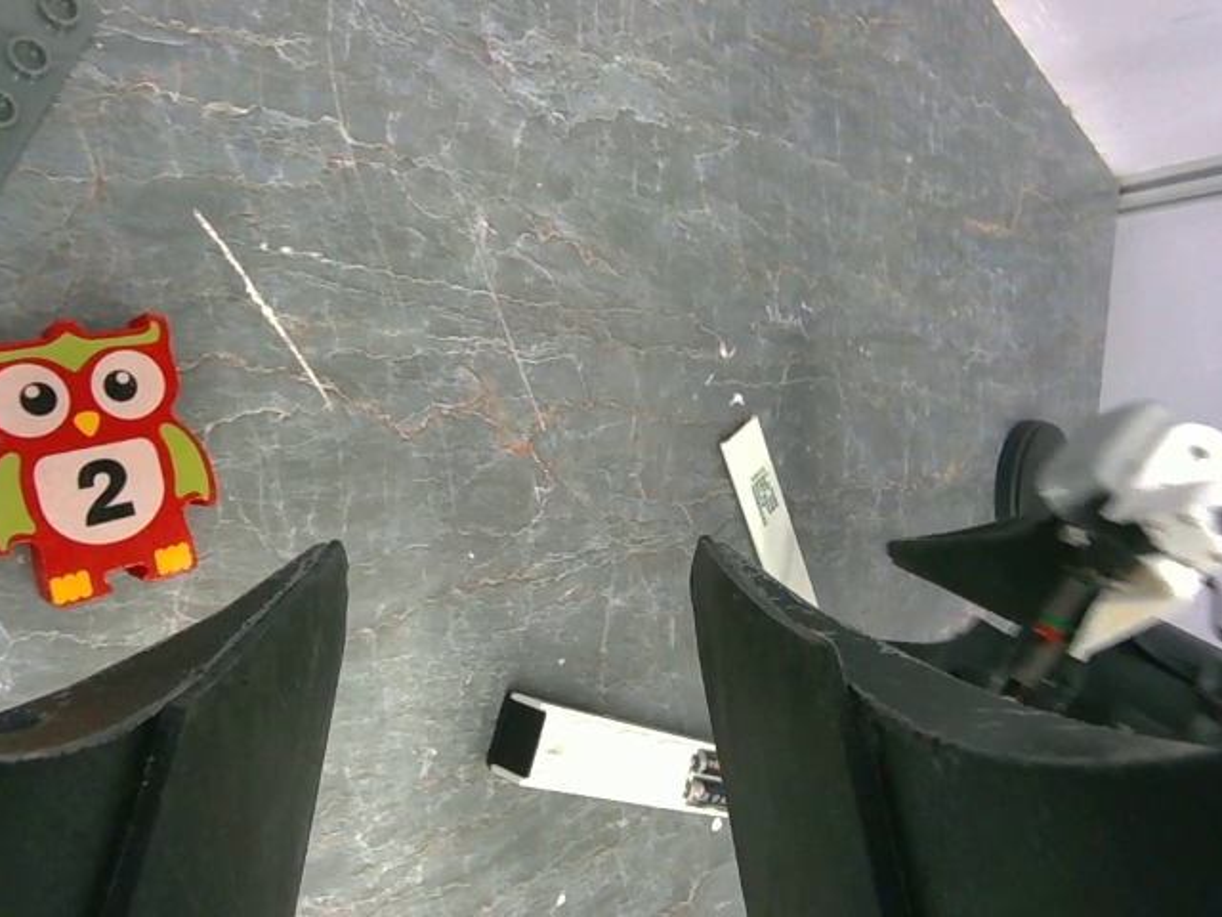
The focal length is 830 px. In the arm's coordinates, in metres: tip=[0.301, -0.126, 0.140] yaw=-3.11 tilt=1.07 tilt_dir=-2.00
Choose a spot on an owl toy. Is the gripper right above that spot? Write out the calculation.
Owl toy: at (94, 472)
Going straight down, the gripper lands at: (255, 533)
Gap right in the image ~ -0.048 m
Gap up in the image ~ 0.018 m
Image right, in the arm's axes = (cos(yaw), sin(yaw)) = (cos(-3.11), sin(-3.11)) = (-1.000, -0.032)
Image up, in the arm's axes = (-sin(yaw), cos(yaw)) = (0.032, -1.000)
Move = gap right * image right + gap up * image up = -0.048 * (-1.000, -0.032) + 0.018 * (0.032, -1.000) = (0.049, -0.016) m
Goal = tip + move = (0.301, -0.126) + (0.049, -0.016) = (0.350, -0.142) m
Length of the move = sqrt(0.049**2 + (-0.016)**2) = 0.052 m
Lined up (within 0.02 m)? 0.052 >= 0.02, so no
